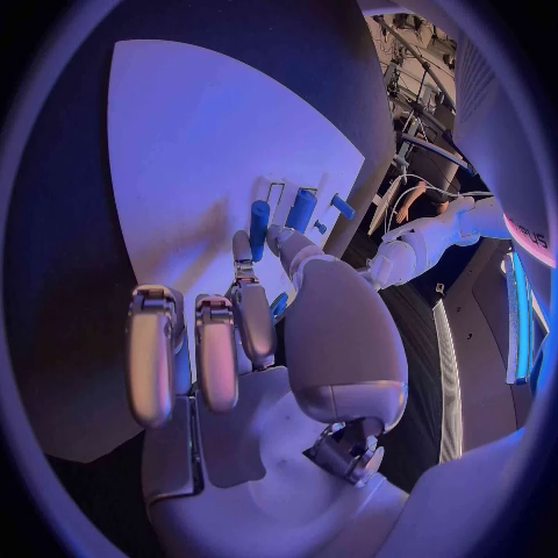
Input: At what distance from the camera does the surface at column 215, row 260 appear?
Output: Looks like 14.9 centimeters.
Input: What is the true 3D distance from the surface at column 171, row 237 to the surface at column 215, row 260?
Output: Around 5.4 centimeters.
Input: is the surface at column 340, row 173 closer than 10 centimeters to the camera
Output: no
